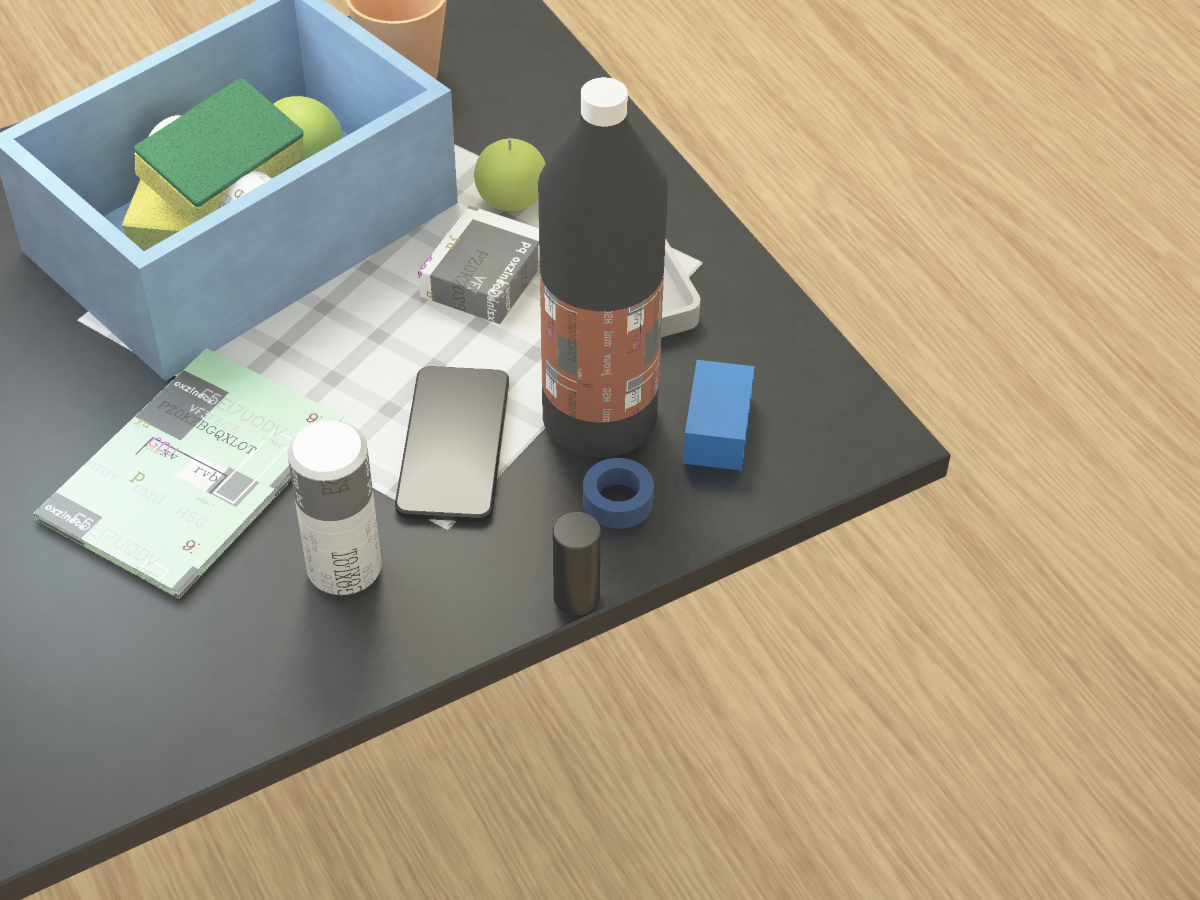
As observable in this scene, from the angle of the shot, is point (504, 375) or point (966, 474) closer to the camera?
point (504, 375)

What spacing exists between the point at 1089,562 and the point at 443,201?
3.640 feet

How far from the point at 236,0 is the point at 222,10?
0.032 meters

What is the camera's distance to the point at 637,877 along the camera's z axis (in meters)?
2.122

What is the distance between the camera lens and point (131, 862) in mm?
2128

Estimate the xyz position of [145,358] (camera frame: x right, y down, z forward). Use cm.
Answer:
(-35.4, -7.1, 153.3)

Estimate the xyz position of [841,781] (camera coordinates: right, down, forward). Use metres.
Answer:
(0.270, 0.371, 2.203)

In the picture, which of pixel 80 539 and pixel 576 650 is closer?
pixel 80 539

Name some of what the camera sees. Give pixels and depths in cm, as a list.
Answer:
- book (185, 473): 145.3 cm
- sponge (217, 149): 155.5 cm

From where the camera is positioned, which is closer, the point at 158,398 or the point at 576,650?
the point at 158,398

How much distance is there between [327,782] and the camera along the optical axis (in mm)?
2196

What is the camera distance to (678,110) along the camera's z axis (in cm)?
296.6

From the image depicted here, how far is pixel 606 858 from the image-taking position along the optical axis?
213.7 centimetres

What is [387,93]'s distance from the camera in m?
1.626

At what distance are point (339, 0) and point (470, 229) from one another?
65.29 inches

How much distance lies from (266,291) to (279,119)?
5.66 inches

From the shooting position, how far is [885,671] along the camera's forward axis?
230.1cm

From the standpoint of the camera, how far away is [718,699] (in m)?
2.273
